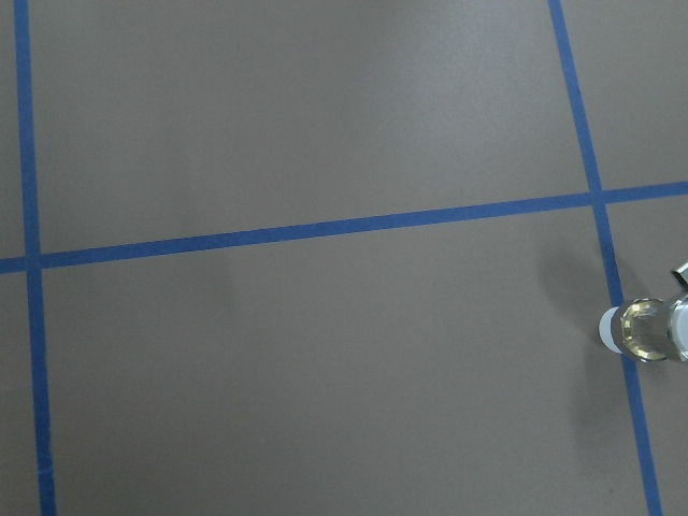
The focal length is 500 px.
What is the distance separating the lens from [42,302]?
0.337 metres

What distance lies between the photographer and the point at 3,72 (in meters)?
0.354

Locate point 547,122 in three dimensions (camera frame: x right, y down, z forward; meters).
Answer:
(0.153, -0.104, 0.375)

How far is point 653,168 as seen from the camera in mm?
375

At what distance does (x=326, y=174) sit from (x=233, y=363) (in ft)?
0.484

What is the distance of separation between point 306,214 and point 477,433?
0.194 meters

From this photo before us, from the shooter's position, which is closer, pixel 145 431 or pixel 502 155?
pixel 145 431

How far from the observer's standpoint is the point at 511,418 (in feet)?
1.138

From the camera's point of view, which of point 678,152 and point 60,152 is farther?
point 678,152

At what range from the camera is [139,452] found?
33.0cm

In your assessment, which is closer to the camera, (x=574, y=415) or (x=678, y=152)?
(x=574, y=415)

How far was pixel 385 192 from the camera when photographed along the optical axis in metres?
0.361

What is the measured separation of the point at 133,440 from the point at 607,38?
455mm

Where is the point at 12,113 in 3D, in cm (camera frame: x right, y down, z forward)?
(-23.4, -10.4, 35.1)

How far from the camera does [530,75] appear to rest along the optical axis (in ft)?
1.242

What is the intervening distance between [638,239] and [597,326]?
73 millimetres

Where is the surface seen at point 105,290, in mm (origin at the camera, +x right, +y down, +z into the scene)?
(-163, 21, 341)

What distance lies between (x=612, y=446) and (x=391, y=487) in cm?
15.8

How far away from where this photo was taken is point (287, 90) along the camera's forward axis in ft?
1.199

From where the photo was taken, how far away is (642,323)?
0.314 meters

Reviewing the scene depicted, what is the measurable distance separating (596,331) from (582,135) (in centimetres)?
14.6
